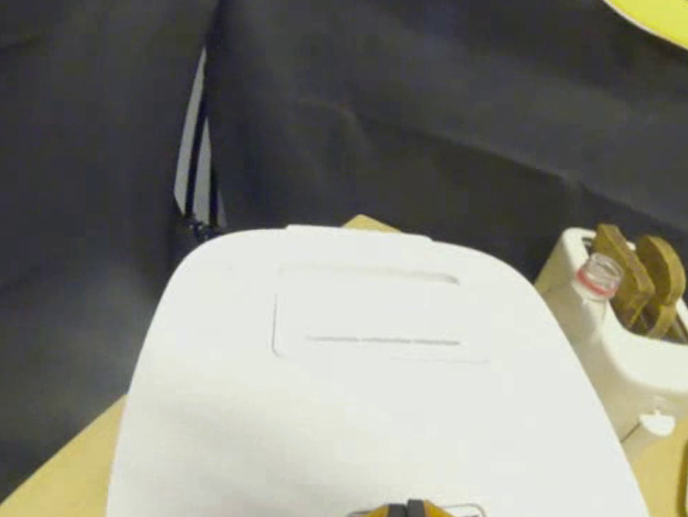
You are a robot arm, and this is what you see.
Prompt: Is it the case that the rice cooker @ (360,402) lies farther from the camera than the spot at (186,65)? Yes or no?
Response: No

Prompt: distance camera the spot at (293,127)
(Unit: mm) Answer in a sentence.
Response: The estimated depth of the spot at (293,127) from the camera is 765 mm.

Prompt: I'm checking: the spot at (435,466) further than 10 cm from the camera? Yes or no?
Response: Yes

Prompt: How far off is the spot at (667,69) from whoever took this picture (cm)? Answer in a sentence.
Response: Along the camera's viewing axis, the spot at (667,69) is 43.0 cm out.

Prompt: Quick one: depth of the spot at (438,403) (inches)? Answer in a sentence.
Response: The estimated depth of the spot at (438,403) from the camera is 7.8 in.

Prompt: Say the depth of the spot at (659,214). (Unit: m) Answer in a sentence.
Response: The estimated depth of the spot at (659,214) from the camera is 0.540 m.

